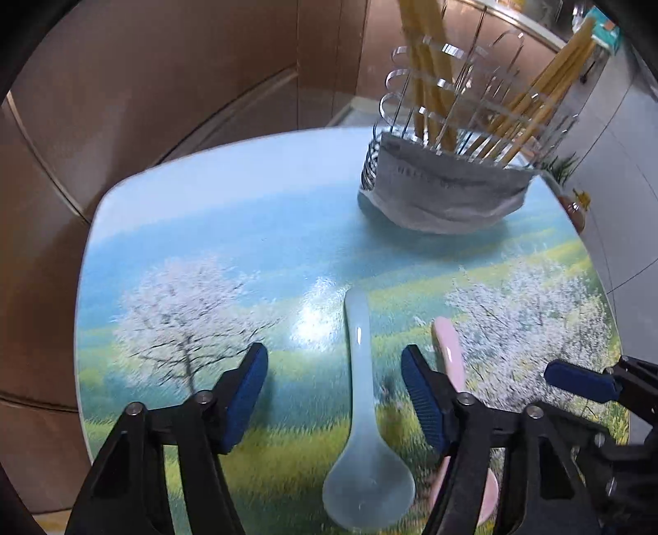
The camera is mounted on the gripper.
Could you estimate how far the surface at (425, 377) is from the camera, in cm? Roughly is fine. Around 9 centimetres.
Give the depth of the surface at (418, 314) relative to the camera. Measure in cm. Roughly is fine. Maybe 17 centimetres.
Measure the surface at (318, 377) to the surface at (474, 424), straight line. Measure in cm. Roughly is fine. It's about 10 centimetres.
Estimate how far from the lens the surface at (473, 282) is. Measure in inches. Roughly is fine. Close to 7 inches.
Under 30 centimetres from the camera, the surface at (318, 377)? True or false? True
